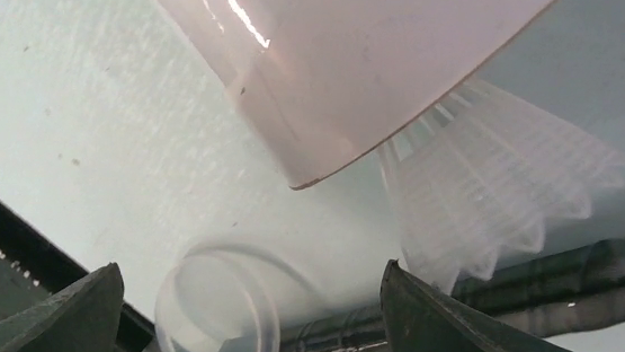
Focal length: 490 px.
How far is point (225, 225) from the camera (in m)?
0.209
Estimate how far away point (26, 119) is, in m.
0.225
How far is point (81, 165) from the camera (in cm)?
22.5
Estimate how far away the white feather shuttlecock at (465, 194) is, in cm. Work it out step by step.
Actual span ≈ 6.5 cm
Edge pixels: (401, 240), (569, 122)
Span in the image = √((569 - 401)² + (240 - 122)²) = 205 px
Distance = focal length · actual span / span in the image = 490 · 6.5 / 205 = 15.5 cm
